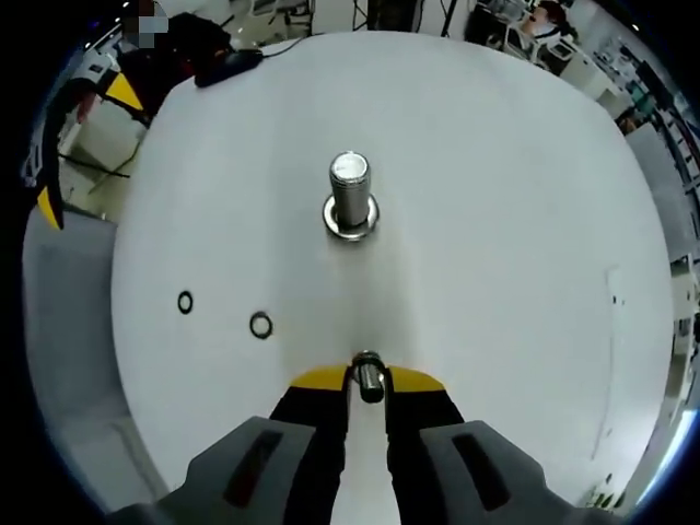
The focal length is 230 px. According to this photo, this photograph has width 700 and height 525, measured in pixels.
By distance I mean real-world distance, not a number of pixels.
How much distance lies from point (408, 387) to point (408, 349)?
5.8cm

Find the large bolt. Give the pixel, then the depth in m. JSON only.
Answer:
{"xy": [350, 197], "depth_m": 0.104}

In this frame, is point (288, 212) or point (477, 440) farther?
point (288, 212)

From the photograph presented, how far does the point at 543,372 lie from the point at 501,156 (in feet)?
0.649

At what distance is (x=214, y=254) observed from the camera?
0.152 metres

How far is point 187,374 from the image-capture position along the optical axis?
133 mm

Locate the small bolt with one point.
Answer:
[368, 370]

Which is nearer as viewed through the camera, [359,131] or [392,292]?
[392,292]

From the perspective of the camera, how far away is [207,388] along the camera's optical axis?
13.2 centimetres

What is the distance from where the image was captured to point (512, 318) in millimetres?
143

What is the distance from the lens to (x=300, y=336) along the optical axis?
14.1 cm

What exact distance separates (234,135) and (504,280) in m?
0.268

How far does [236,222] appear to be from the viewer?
0.515ft

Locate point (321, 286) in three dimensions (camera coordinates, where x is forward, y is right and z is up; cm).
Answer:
(14.8, -2.4, -1.2)

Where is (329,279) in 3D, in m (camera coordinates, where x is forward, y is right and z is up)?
(0.149, -0.018, -0.007)

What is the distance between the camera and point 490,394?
0.132 metres

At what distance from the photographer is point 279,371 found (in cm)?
13.6

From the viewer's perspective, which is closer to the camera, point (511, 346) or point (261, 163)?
point (511, 346)
